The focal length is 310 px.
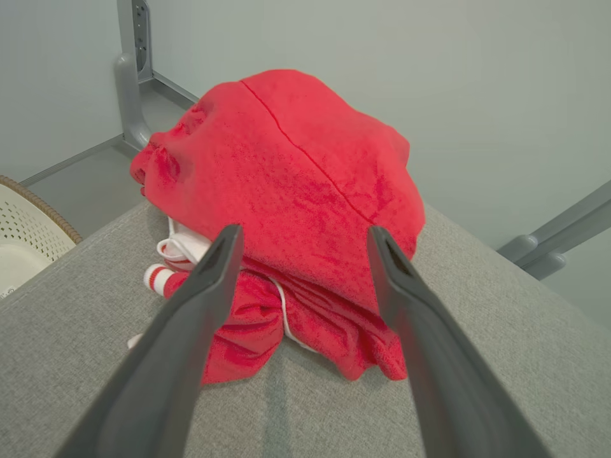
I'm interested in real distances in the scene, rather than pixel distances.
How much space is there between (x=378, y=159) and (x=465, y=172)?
50.4 centimetres

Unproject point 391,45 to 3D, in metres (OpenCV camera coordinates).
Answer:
(0.146, -0.313, 0.519)

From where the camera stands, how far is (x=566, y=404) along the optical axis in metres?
0.248

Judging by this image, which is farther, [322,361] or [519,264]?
[519,264]

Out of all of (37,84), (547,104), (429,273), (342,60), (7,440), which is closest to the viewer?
(7,440)

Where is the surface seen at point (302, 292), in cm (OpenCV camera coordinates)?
(-0.1, 3.3, 16.3)

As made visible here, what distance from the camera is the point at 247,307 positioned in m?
0.156

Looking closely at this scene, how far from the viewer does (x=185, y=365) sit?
0.066m

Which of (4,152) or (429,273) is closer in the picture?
(429,273)

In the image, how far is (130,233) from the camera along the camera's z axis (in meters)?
0.237

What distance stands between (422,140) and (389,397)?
506mm

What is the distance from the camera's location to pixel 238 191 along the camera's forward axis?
16.3cm

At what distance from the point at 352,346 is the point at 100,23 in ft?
1.872

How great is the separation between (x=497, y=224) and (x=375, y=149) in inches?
22.46

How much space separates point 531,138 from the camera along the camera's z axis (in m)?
0.508

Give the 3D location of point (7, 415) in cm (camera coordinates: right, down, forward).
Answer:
(-15.4, 9.7, 15.0)

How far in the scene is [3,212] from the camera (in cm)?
45.2

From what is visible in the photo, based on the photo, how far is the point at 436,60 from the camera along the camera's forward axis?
50.2 cm

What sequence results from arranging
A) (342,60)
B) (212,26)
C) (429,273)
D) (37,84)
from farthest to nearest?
(212,26) > (342,60) > (37,84) > (429,273)

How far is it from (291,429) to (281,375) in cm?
3.0

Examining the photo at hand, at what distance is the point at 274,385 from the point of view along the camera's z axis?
192 millimetres

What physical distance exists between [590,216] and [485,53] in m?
0.338

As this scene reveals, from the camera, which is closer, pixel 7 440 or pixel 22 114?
pixel 7 440
